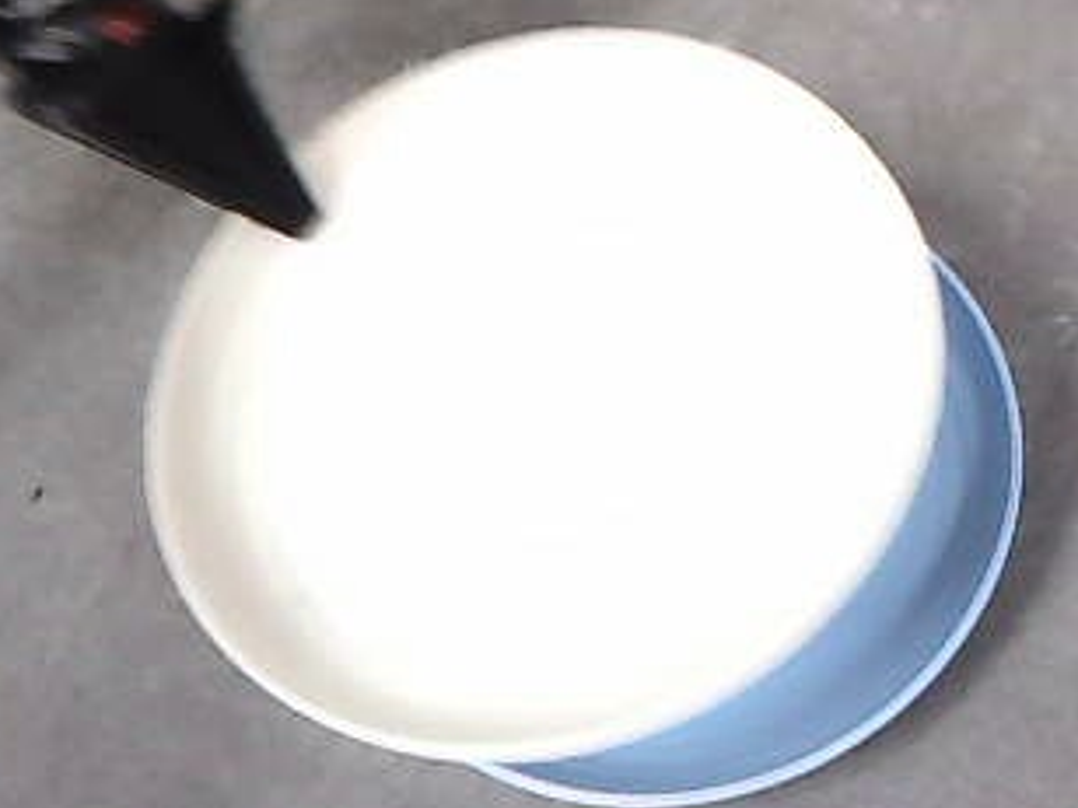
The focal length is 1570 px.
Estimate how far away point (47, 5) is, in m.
0.37
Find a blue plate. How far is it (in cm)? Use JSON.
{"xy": [887, 662], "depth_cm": 40.3}
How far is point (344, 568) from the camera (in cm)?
38.1
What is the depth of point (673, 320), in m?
0.39
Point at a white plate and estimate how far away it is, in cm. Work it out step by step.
Pixel: (558, 386)
Opposite edges: (183, 289), (1012, 534)
Span in pixels = √((1012 - 183)² + (534 - 289)²) = 864 px
Physical span ≈ 22.5 cm
Distance from the camera = focal length · physical span / span in pixels = 1570 · 22.5 / 864 = 40.9 cm
